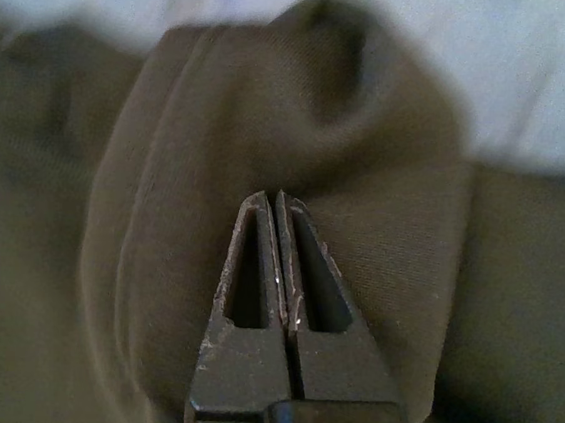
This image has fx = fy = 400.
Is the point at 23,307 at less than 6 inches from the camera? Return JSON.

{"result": false}

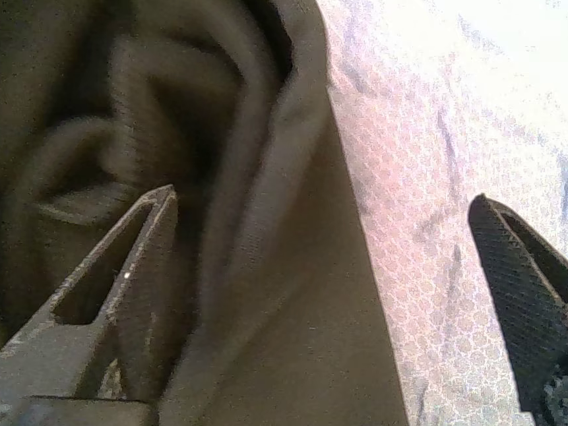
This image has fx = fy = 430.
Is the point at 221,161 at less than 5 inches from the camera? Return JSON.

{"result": false}

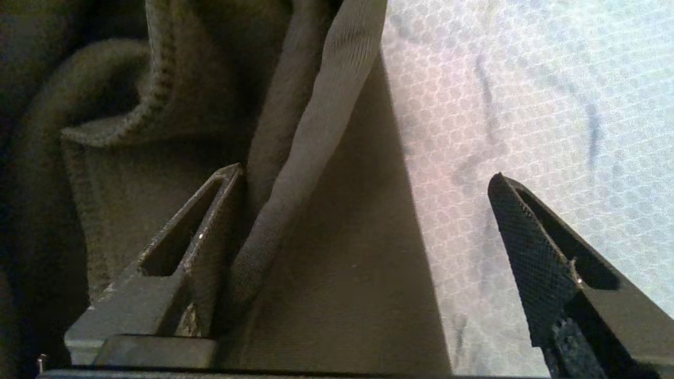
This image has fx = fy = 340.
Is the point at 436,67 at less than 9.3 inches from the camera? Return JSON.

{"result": true}

